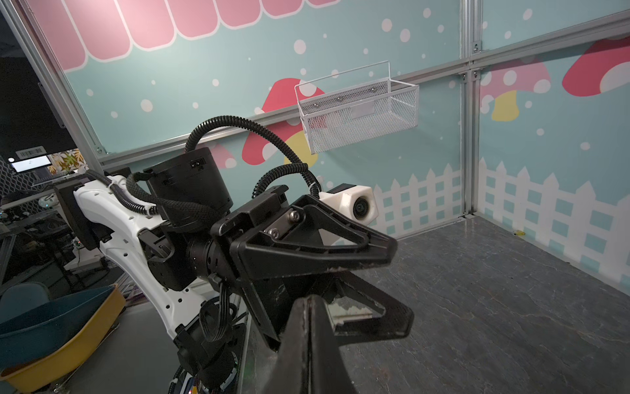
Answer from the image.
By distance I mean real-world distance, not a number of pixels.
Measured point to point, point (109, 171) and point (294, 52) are 56.5 centimetres apart.
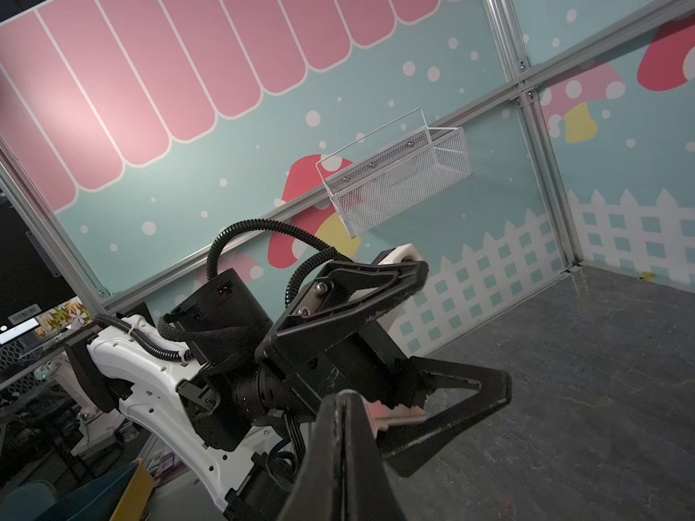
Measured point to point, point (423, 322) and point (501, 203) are 33.4 centimetres apart.
